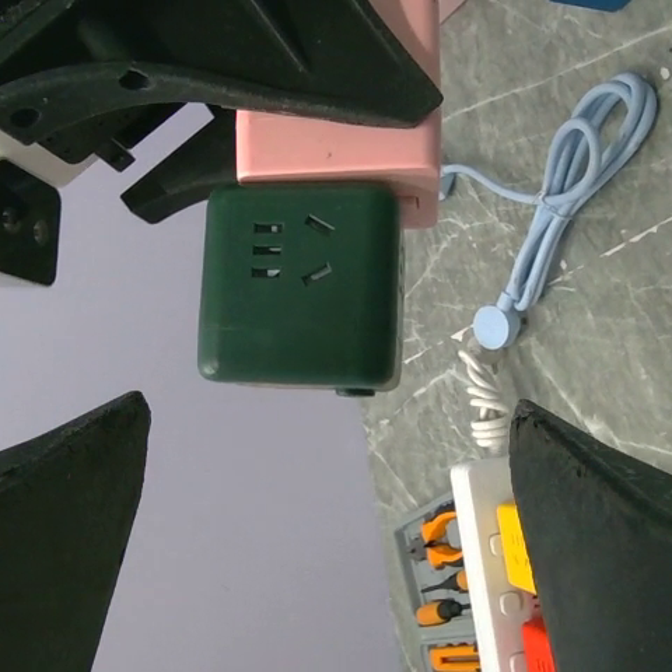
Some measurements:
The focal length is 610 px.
<question>If the red cube adapter located at (291, 147) gets picked up only if it is not farther from the camera than the white plastic power strip located at (480, 479), does the red cube adapter located at (291, 147) get picked up? Return JSON.</question>
<answer>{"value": "yes"}</answer>
<question>If the red cube adapter located at (291, 147) tows the white plastic power strip located at (480, 479) behind it, which way is the pair heading in the image, right or left? Return JSON.</question>
<answer>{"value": "left"}</answer>
<question>If this photo were cropped to just its left half, would most of the white plastic power strip located at (480, 479) survive the crop? Return JSON.</question>
<answer>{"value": "no"}</answer>
